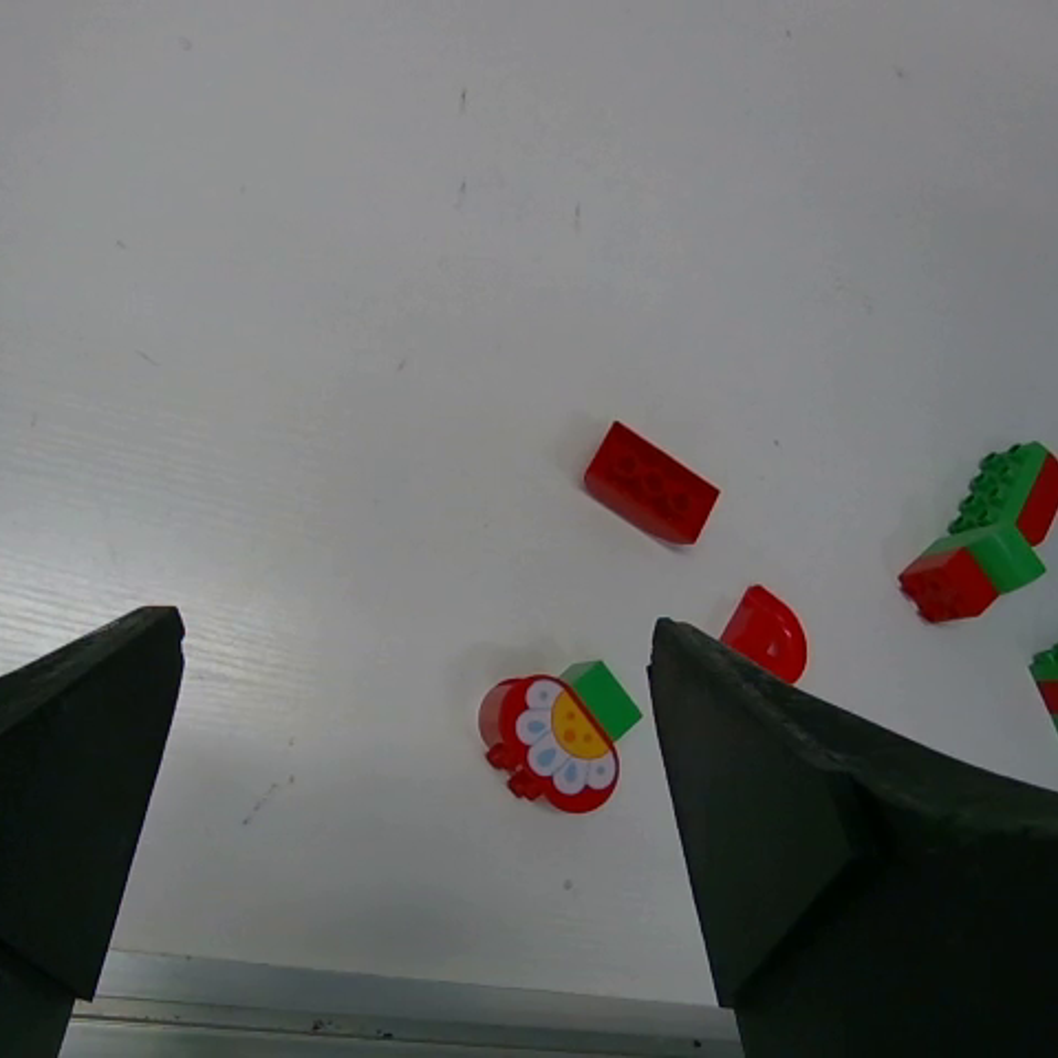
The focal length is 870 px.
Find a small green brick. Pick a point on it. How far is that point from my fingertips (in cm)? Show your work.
Where the fingertips would meet: pixel (409, 633), depth ≈ 14.9 cm
Small green brick: pixel (605, 695), depth ≈ 37.6 cm
Forward = object depth - fingertip depth = 37.6 - 14.9 = 22.7 cm
Right of the fingertips ≈ 7.5 cm
Down from the fingertips ≈ 5.2 cm
Distance = √(forward² + right² + down²) = √(22.7² + 7.5² + 5.2²) = 24.5 cm
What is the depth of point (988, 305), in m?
0.519
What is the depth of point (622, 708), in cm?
37.7
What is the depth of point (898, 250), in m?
0.510
